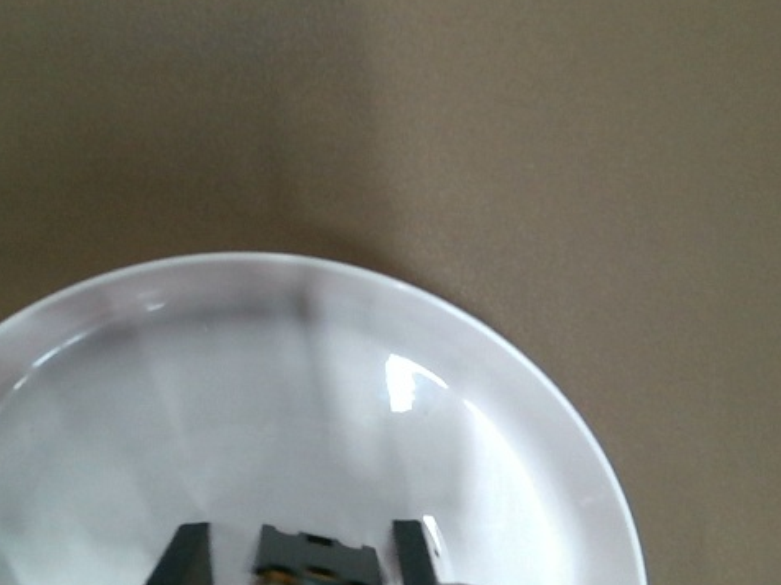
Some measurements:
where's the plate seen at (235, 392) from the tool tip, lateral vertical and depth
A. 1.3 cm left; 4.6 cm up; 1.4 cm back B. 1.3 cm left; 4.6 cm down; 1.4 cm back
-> A
